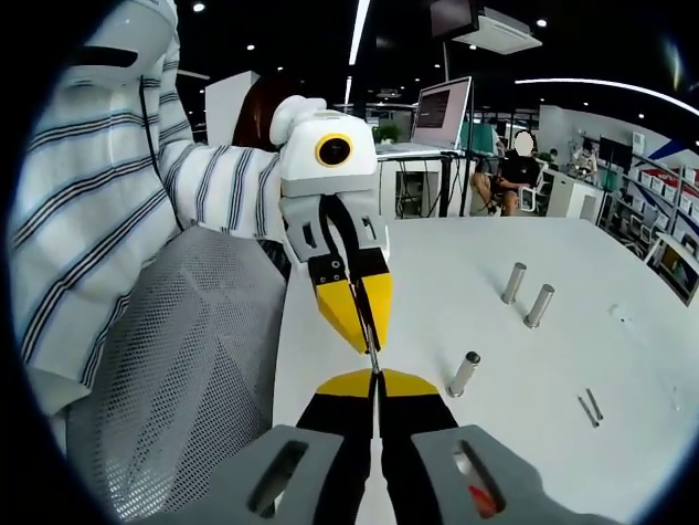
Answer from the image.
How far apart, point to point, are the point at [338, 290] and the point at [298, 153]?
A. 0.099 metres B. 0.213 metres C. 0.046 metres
A
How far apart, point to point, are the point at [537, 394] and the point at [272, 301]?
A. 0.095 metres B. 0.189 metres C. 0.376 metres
C
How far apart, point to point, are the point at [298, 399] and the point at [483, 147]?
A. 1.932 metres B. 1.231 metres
A
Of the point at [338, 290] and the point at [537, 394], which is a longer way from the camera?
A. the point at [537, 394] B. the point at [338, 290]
A
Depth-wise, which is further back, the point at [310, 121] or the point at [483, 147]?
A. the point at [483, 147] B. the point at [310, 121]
A
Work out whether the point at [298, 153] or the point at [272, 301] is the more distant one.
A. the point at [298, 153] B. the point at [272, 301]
B
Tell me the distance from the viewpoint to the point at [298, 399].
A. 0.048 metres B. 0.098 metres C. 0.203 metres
C
